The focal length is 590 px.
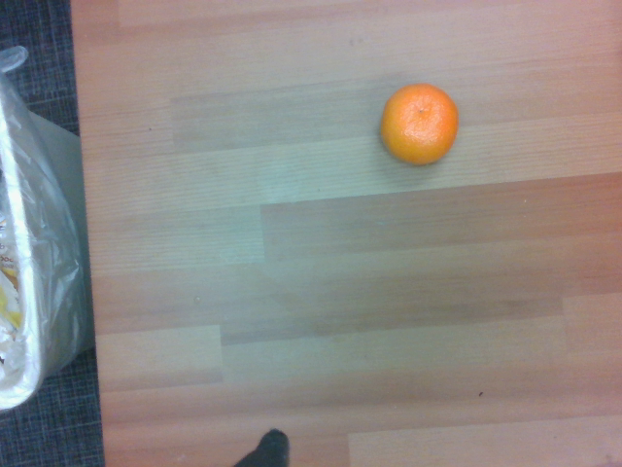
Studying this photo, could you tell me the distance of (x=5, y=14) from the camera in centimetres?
107.2

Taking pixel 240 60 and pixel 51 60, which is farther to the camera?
pixel 51 60

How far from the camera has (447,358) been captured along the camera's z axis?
0.429m

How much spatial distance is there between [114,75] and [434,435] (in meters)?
0.356

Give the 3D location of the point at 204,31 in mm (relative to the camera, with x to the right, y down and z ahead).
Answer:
(-81, -148, 447)

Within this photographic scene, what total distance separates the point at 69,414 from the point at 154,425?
26.30 inches

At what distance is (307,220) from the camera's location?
1.436ft

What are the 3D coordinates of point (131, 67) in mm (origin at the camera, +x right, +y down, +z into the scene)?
(-136, -121, 448)

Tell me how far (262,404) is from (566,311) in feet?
0.752

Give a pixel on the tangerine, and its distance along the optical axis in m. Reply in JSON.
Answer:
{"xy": [418, 125], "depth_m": 0.396}

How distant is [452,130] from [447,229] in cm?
7.4

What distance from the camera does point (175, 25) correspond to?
0.448 metres

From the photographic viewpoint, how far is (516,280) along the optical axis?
430mm

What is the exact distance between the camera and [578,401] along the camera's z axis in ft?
1.394

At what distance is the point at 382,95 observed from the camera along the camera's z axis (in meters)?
0.440

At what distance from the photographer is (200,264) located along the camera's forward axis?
0.439 meters

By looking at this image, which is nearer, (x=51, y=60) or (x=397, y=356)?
(x=397, y=356)
